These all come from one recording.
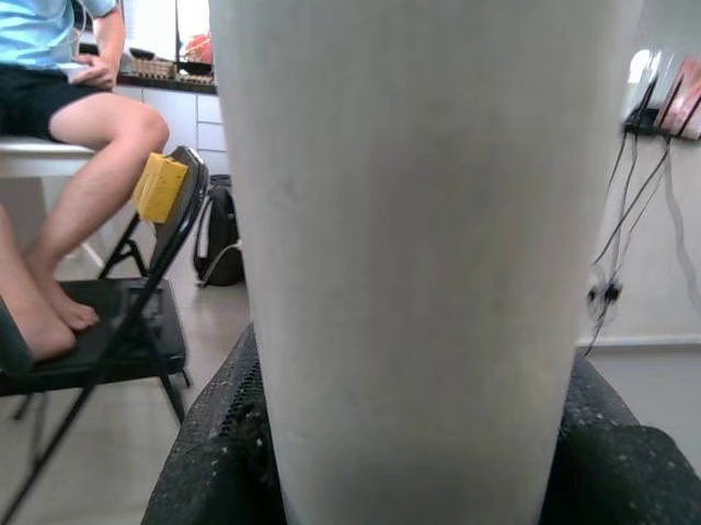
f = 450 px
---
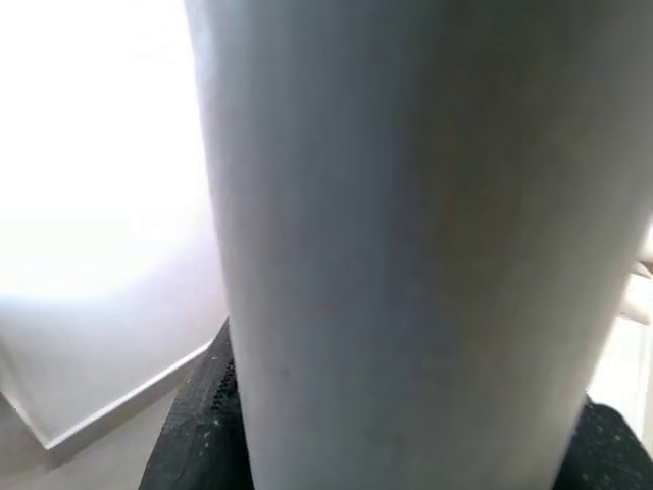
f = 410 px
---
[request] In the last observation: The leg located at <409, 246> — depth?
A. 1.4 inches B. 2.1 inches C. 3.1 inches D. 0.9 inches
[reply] B
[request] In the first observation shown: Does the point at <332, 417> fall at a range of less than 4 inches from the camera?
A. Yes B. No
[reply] A
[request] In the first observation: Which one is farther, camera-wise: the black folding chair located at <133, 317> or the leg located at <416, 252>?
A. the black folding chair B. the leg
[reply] A
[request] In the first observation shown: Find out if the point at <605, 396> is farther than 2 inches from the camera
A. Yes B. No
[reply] A
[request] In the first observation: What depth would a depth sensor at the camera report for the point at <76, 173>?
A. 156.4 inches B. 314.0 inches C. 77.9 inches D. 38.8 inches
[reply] D
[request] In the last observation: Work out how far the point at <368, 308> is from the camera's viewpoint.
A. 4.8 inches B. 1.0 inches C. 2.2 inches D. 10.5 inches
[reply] C
